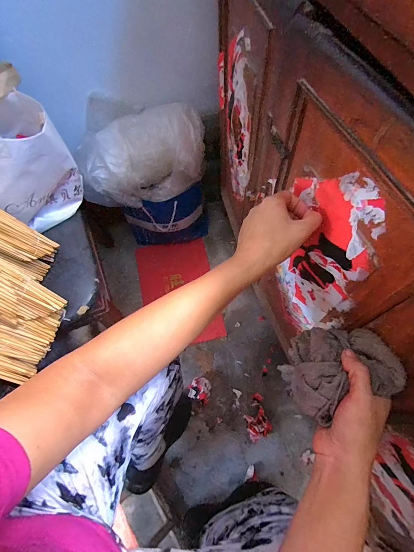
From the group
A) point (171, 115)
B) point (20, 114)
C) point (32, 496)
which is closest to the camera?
point (32, 496)

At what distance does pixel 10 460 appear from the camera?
204 millimetres

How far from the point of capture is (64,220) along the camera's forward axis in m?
0.625

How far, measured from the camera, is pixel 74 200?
0.622 meters

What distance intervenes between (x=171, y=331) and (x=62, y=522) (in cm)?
31.6

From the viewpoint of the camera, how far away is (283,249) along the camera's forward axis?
12.93 inches

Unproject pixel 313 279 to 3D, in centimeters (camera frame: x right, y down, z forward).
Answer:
(16.7, 0.5, 44.2)

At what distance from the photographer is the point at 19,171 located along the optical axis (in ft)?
1.528

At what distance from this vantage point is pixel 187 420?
79.5cm

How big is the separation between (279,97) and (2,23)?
581mm

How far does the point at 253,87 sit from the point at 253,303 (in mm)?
628

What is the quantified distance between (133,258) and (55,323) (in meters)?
0.542

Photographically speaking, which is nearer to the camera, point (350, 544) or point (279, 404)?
point (350, 544)

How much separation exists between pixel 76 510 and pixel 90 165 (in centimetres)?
66.8

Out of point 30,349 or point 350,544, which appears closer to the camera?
point 350,544

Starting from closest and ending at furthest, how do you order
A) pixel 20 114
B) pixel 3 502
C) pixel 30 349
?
pixel 3 502 → pixel 30 349 → pixel 20 114

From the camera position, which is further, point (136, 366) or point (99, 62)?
point (99, 62)

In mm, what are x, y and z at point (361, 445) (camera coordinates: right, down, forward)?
(152, 166, 275)

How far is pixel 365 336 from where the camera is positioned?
0.332 m

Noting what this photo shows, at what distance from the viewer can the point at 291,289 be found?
53.6 cm

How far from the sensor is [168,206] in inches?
30.59

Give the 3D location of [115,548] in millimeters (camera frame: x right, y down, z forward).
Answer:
(-123, 370, 379)

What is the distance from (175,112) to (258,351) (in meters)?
0.685
